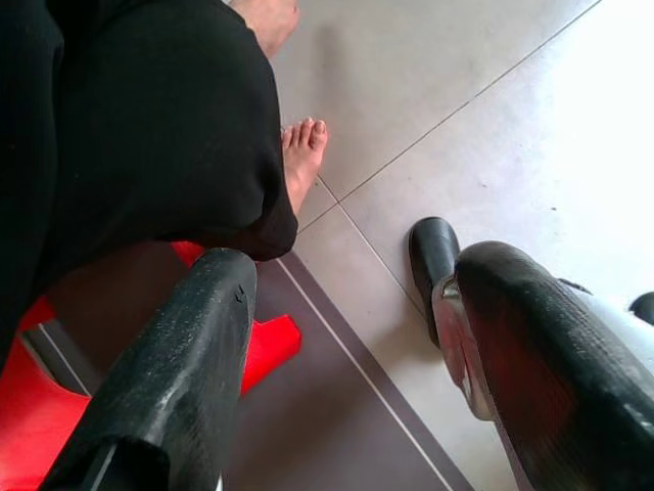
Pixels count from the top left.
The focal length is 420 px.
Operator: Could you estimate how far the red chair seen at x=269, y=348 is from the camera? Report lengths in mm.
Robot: Approx. 583 mm
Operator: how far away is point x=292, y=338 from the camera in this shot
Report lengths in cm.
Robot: Approx. 64.3 cm
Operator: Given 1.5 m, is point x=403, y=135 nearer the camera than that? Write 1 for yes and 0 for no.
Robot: 1
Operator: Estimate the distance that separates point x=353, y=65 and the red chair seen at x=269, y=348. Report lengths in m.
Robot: Approx. 0.446 m
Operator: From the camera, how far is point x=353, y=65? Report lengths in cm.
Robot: Approx. 64.8 cm
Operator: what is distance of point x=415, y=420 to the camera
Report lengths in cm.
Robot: Approx. 64.4 cm
